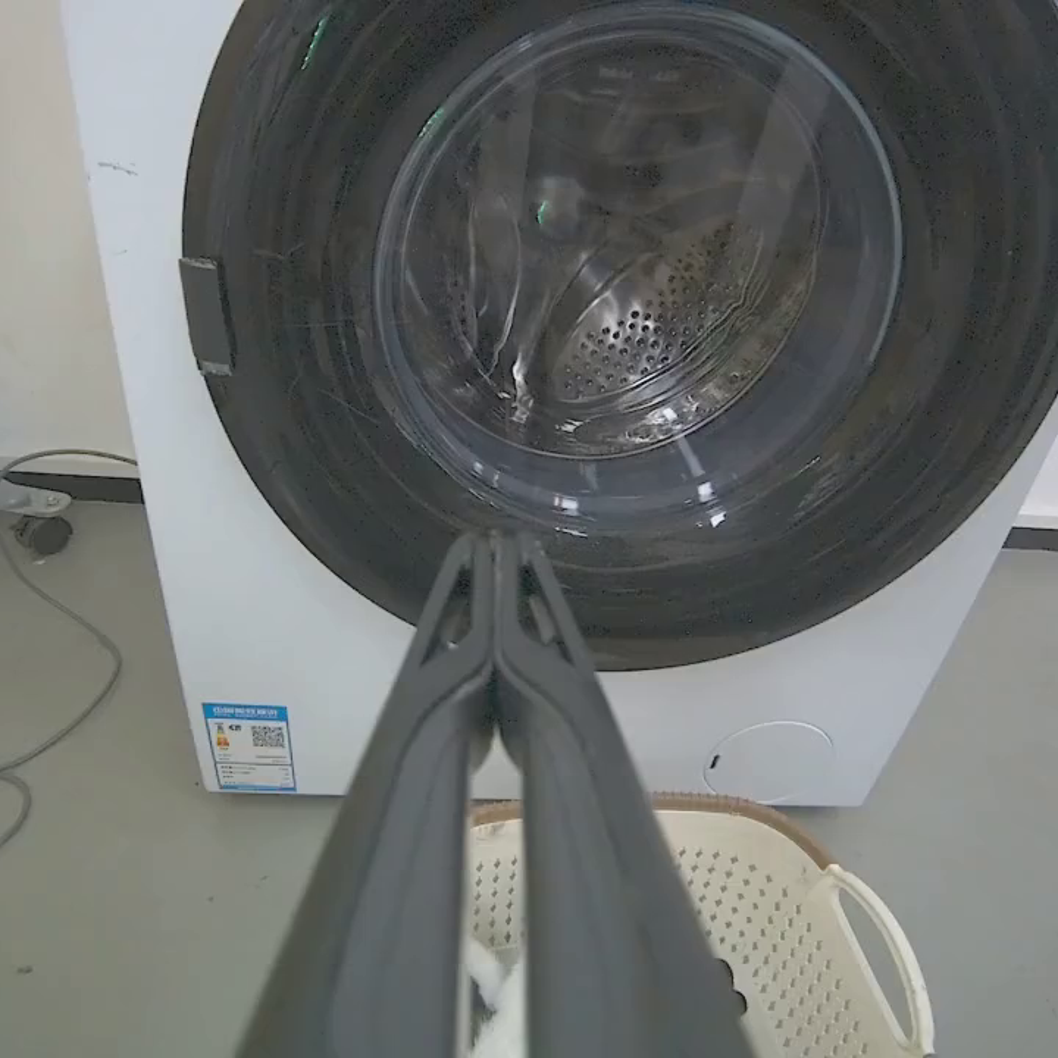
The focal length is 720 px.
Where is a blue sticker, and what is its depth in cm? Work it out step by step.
Location: (253, 747)
Endpoints: (210, 747), (291, 747)
Apparent size = 291 - 210 = 81 px
True size ≈ 6.9 cm
Depth = focal length * true size / apparent size = 720 * 6.9 / 81 = 61.3 cm
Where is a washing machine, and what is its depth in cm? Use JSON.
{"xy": [631, 276], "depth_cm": 45.7}
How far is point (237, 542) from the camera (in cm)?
49.8
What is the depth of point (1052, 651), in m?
0.932
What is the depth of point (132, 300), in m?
0.408
